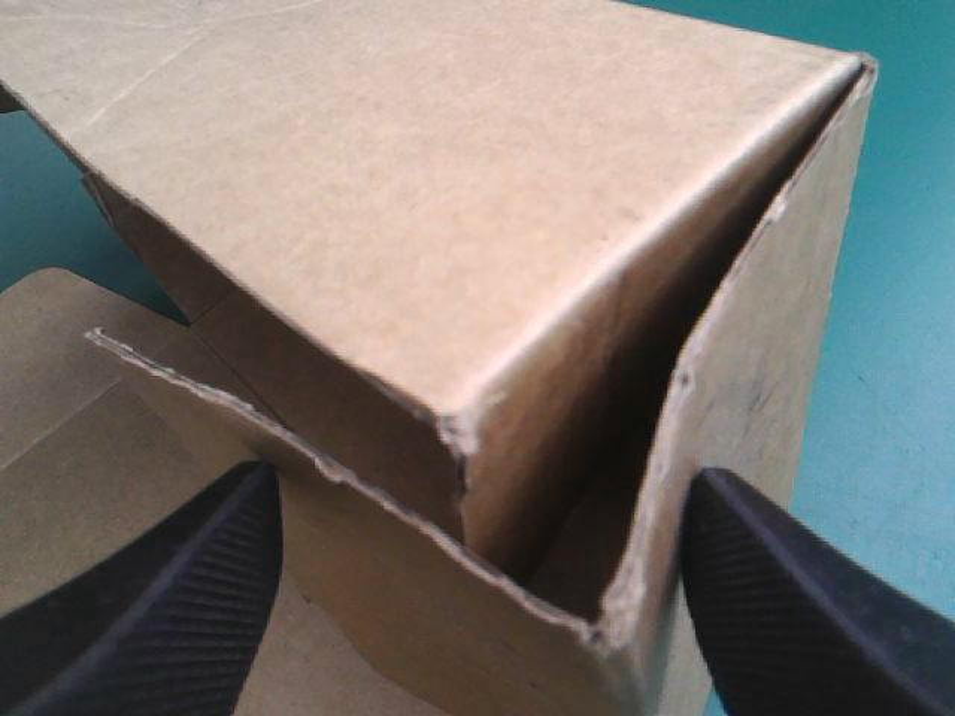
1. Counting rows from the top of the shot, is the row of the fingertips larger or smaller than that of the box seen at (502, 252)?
larger
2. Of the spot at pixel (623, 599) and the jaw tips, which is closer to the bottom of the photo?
the spot at pixel (623, 599)
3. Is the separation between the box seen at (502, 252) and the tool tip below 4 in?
yes
